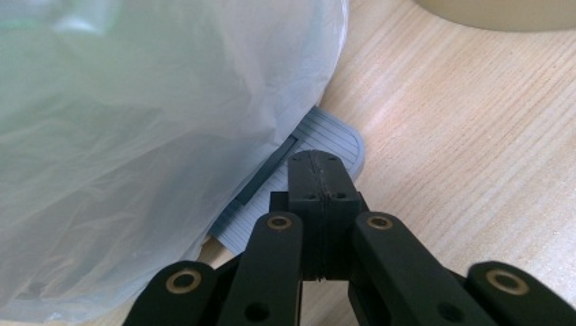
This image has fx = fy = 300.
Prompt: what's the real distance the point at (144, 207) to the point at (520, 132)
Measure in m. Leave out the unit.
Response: 0.129

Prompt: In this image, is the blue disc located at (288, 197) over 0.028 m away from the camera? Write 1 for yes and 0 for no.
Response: not found

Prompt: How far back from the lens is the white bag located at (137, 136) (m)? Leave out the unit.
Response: 0.049

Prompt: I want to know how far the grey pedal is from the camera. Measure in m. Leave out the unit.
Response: 0.121

